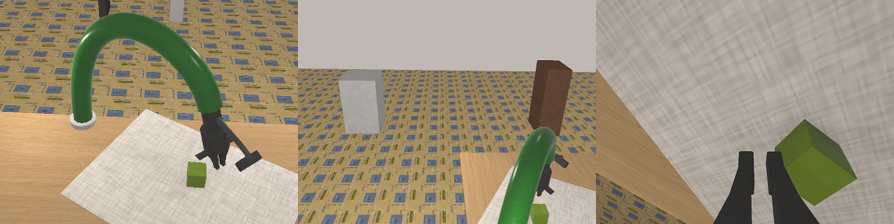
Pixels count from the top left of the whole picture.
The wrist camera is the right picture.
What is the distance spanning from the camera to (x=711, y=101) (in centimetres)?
20.3

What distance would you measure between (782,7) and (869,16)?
7.3 centimetres

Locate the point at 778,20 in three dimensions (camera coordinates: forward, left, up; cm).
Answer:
(15.7, -3.0, 8.3)

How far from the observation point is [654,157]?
26.1 centimetres

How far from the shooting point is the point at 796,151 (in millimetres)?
163

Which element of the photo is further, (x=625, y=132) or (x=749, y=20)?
(x=625, y=132)

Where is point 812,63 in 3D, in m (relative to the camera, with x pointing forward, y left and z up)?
(0.167, -0.065, 0.047)

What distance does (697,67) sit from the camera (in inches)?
7.41

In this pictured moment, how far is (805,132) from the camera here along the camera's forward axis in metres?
0.171

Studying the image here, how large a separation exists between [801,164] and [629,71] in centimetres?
21.6

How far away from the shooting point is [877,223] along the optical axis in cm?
23.7

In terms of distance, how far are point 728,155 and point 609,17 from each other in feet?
0.673

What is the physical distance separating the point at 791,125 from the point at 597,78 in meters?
0.248

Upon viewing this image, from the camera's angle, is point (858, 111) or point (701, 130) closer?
point (858, 111)

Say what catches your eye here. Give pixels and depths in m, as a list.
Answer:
- cube [814, 163]: 0.152 m

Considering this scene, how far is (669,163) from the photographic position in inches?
10.24

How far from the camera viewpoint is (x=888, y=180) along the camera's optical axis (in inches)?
8.10

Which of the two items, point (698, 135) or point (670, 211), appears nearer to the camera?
point (698, 135)
